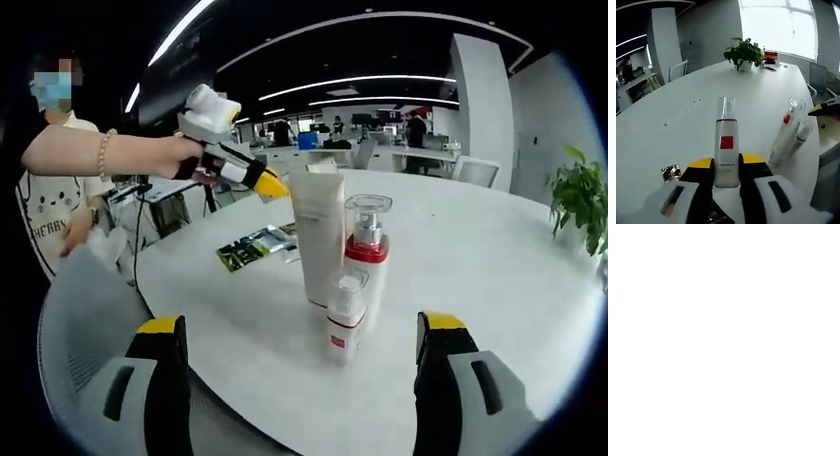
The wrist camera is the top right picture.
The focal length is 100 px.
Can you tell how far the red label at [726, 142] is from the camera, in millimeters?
around 104 millimeters
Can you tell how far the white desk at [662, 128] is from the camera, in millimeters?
around 385 millimeters
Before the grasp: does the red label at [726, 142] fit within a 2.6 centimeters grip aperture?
yes
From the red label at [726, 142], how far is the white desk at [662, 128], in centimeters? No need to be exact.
around 39 centimeters
